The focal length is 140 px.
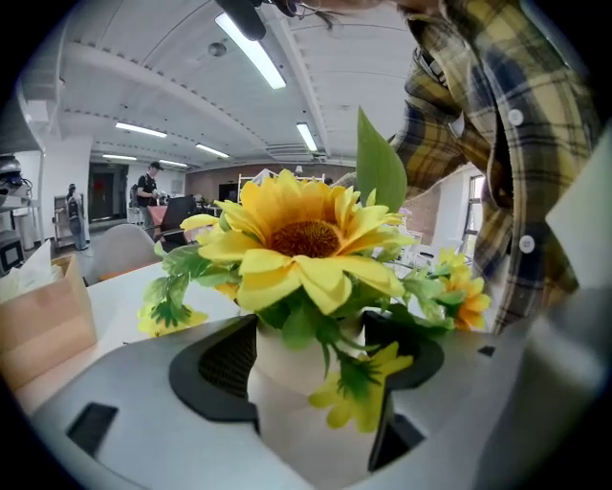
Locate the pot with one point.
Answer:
(287, 402)

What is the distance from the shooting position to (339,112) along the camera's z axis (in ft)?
7.119

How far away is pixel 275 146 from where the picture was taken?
3.907 m

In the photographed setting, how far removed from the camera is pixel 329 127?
108.82 inches

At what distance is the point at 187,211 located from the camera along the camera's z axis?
4.057 ft

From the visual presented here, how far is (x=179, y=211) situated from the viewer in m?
1.237

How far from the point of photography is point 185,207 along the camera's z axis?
124.4 centimetres

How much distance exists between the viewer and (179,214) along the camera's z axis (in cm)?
122.5
